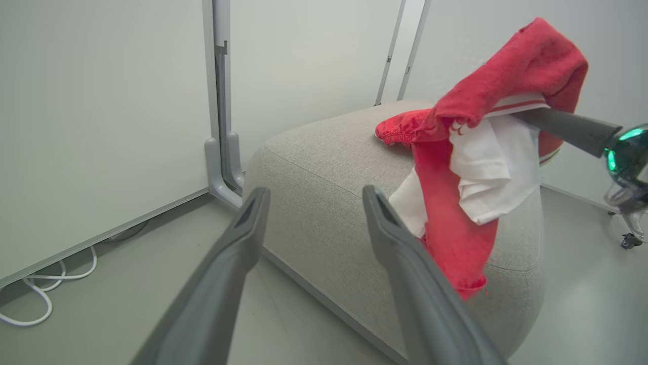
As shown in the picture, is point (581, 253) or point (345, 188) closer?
point (345, 188)

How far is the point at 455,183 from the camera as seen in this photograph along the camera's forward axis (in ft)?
0.761

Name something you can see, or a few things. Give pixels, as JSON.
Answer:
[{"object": "small caster", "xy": [628, 241]}]

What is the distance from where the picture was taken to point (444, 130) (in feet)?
0.685

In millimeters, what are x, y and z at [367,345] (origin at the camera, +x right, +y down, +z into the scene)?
(92, 363, 517)

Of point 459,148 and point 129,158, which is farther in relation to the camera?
point 129,158

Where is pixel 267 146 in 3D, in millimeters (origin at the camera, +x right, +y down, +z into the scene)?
(-120, -61, 527)

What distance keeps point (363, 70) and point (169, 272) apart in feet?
3.904

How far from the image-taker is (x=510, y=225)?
1.183 feet

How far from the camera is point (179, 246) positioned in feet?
2.208

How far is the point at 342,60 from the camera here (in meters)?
1.096

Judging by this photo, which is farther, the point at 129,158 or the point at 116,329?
the point at 129,158

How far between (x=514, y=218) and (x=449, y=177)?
233 mm

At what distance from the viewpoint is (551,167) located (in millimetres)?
1261

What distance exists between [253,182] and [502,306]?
46.4 cm

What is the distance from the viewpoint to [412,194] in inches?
10.00

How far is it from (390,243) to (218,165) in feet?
2.608

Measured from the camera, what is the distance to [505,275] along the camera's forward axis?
30.6 centimetres
